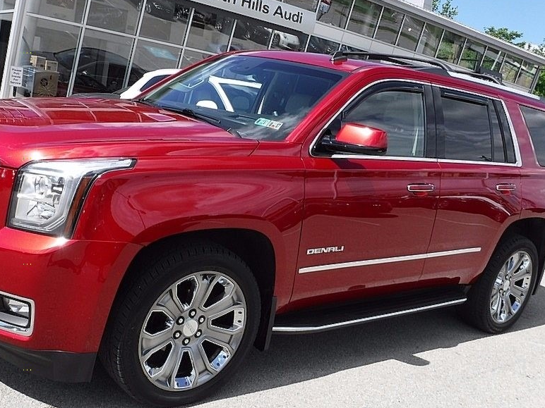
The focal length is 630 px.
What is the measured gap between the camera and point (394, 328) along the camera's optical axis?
5.20m

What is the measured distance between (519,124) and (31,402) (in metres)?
4.18

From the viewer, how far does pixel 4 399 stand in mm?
3057

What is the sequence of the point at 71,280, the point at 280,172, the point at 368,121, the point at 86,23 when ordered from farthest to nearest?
the point at 86,23 > the point at 368,121 > the point at 280,172 > the point at 71,280

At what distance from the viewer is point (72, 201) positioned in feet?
8.78

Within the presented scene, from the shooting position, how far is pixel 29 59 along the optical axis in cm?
1584

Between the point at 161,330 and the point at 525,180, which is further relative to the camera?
the point at 525,180

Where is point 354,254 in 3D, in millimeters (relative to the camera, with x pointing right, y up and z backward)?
(497, -307, -3872)

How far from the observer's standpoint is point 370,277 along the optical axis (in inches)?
161

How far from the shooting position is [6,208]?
2.71 metres

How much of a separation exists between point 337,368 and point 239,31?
17.1 metres

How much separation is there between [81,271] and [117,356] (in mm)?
513

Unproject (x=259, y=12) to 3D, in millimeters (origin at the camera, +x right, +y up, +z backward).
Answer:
(-412, 6079, -19816)

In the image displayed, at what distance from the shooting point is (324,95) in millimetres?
3794

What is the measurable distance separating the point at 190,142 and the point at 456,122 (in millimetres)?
2269

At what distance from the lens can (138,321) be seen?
9.74ft

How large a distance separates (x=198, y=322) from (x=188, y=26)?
16.5 meters

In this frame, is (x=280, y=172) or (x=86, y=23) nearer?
(x=280, y=172)

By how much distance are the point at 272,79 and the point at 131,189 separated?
1702 mm

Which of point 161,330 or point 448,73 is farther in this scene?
point 448,73

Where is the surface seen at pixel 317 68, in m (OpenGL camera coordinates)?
(0.29, 0.89, -4.13)

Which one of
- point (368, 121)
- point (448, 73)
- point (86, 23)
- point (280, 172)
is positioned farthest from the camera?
point (86, 23)

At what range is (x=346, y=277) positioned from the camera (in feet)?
12.8
